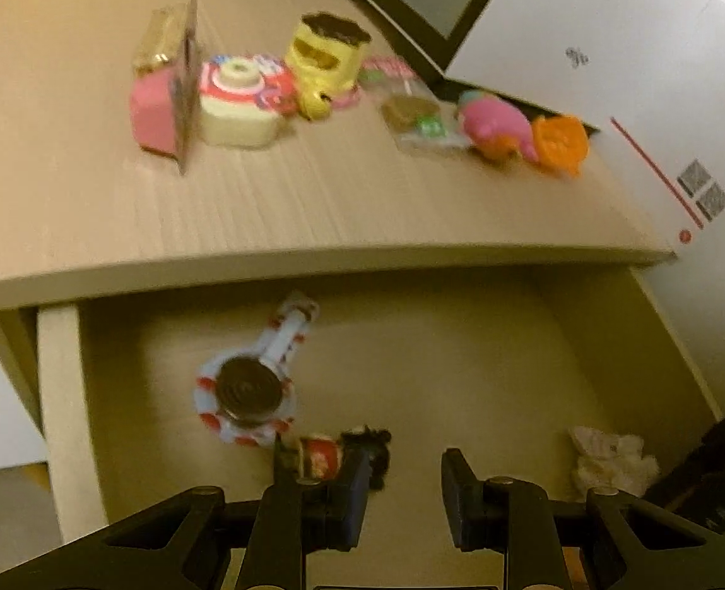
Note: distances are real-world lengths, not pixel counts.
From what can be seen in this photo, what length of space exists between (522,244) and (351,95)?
0.138 m

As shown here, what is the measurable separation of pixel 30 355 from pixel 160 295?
0.119 meters

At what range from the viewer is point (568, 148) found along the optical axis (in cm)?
32.9

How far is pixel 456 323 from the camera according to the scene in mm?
377

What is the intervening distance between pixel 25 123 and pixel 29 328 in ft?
0.333

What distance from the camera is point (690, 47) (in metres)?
0.319

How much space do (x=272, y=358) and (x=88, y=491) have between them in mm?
170

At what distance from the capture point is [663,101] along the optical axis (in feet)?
1.172

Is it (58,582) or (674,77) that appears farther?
(674,77)

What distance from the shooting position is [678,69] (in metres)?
0.336

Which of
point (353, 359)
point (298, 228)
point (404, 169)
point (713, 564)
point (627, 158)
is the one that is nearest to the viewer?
point (713, 564)

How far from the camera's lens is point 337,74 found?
0.256 metres

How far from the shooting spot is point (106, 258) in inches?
6.14

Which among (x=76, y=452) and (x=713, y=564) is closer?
(x=713, y=564)

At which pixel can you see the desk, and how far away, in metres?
(339, 207), 0.216 metres

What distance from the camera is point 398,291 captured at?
37.1 centimetres

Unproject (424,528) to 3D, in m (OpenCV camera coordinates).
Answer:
(0.037, 0.144, 0.265)

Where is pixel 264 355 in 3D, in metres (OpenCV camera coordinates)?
(-0.062, 0.038, 0.292)
